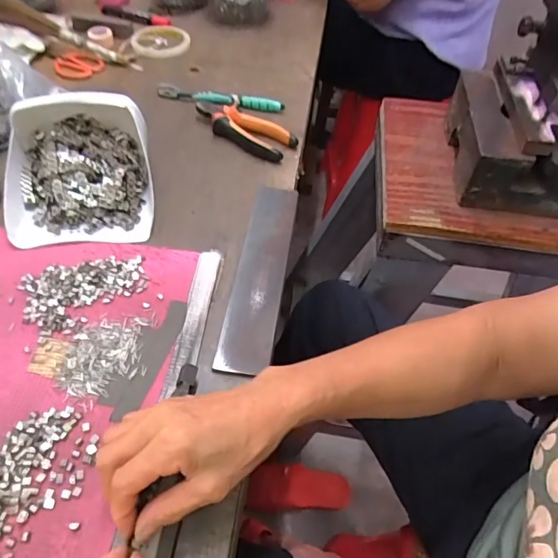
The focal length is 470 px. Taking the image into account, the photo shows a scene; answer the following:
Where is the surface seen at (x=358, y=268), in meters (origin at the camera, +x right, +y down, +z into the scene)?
(0.197, -0.027, 1.190)

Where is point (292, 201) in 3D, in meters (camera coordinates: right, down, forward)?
(0.016, -0.090, 0.549)

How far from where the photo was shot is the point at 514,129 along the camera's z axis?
0.615 m

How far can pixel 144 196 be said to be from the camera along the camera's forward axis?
529 mm

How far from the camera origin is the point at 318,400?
337mm

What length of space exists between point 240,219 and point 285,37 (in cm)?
43.9

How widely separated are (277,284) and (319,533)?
2.387 feet

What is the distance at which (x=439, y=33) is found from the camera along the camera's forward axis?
3.488 feet

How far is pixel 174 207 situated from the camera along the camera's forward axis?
1.766ft

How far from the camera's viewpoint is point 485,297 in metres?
1.188

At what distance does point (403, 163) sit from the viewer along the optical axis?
0.680 metres

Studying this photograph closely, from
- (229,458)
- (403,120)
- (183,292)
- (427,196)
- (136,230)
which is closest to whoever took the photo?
(229,458)

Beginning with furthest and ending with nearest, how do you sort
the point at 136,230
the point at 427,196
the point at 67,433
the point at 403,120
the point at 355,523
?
1. the point at 355,523
2. the point at 403,120
3. the point at 427,196
4. the point at 136,230
5. the point at 67,433

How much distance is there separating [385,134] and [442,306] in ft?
1.904

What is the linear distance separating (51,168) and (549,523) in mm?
532

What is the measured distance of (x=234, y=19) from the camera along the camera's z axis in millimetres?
858

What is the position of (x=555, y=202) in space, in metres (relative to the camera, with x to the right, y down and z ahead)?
(0.346, -0.097, 0.613)

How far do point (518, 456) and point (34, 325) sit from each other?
19.71 inches

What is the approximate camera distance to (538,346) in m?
0.356

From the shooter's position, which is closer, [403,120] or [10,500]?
[10,500]

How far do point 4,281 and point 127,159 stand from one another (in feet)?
0.633

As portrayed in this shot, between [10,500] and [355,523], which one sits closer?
[10,500]
